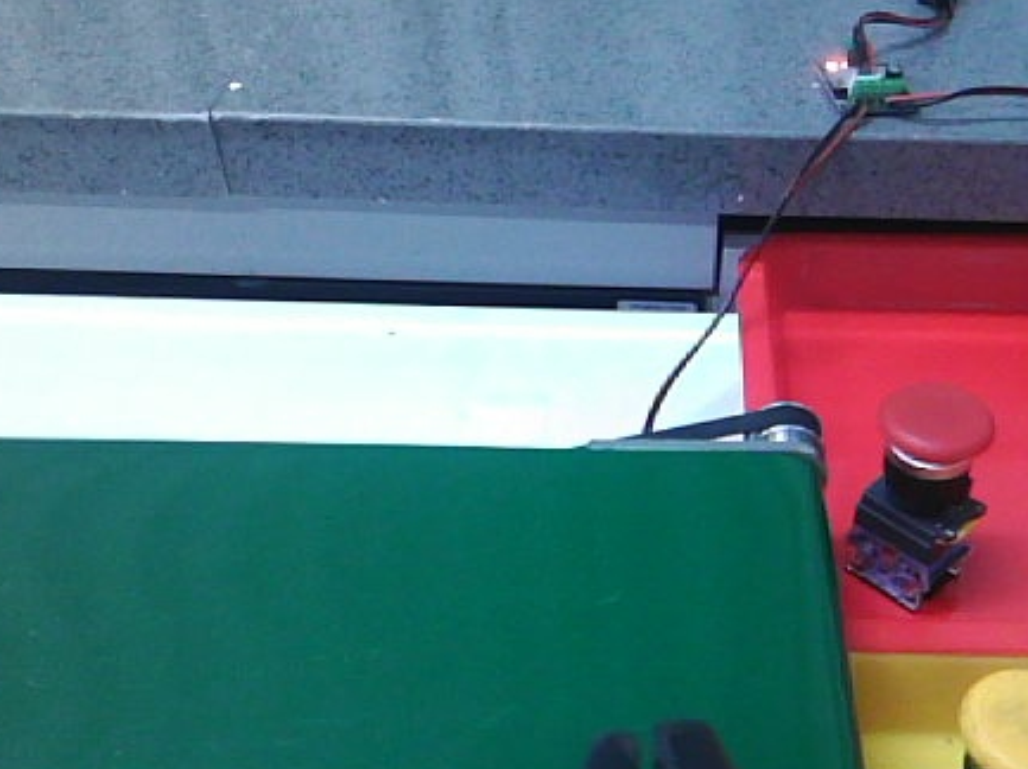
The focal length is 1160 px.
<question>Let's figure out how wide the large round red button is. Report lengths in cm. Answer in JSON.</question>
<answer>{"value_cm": 3.6}</answer>
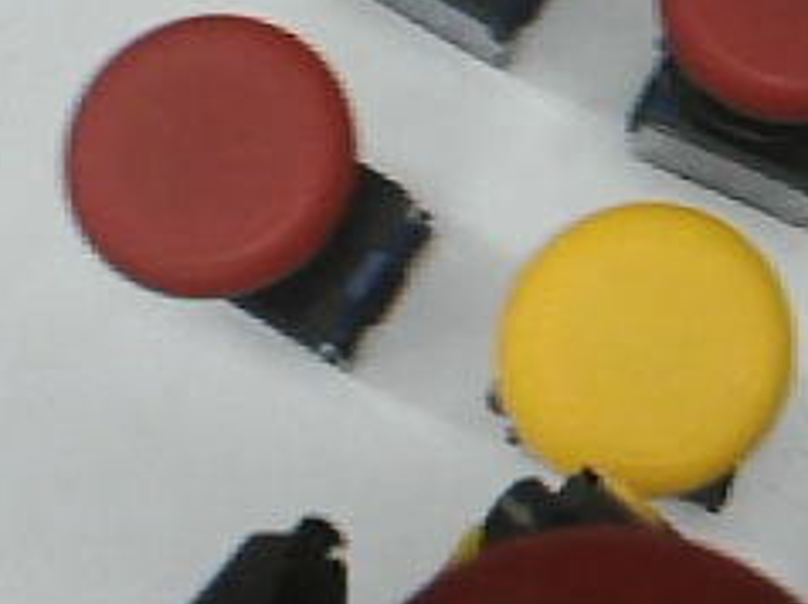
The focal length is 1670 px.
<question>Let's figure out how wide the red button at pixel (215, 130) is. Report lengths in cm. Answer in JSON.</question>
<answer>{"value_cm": 3.7}</answer>
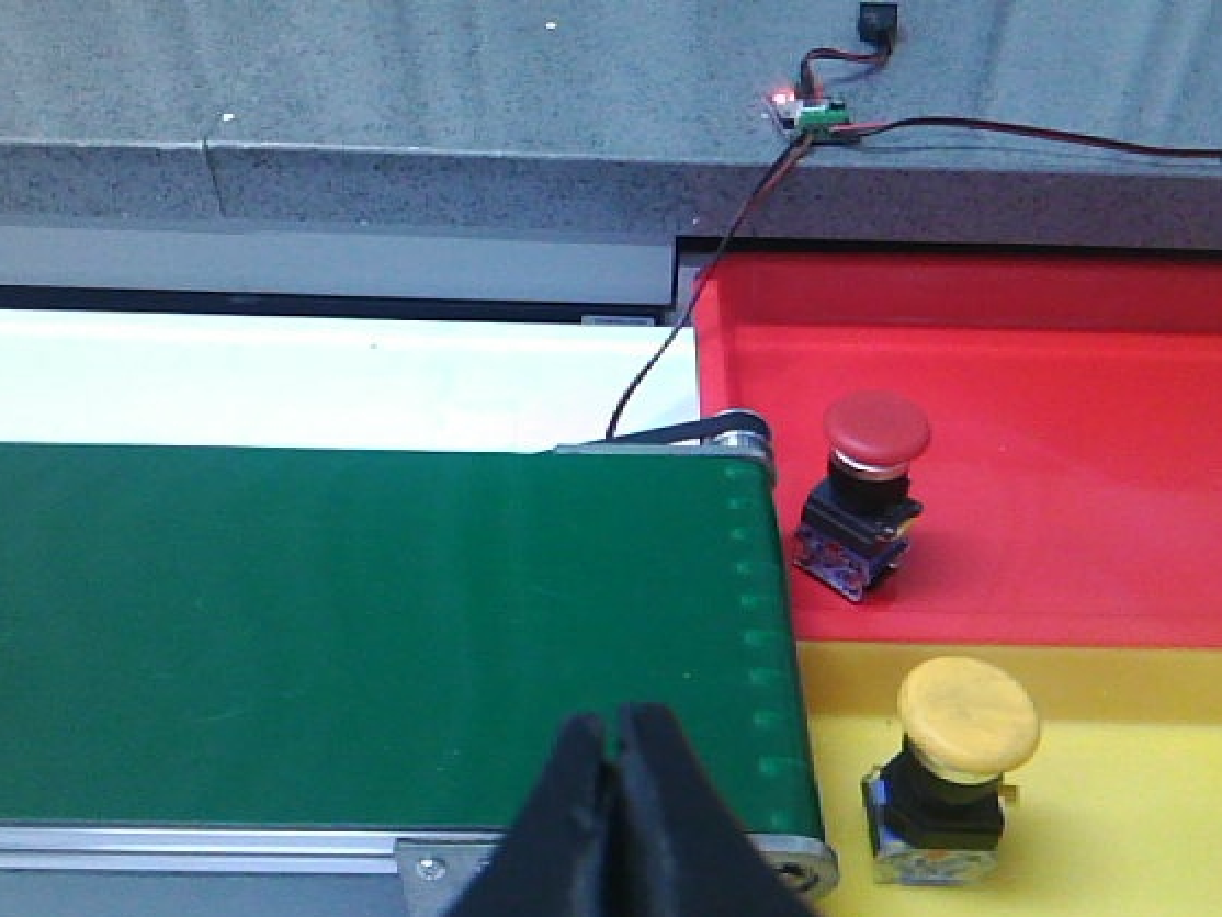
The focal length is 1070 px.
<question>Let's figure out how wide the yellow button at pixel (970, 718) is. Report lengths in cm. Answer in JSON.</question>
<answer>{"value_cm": 3.6}</answer>
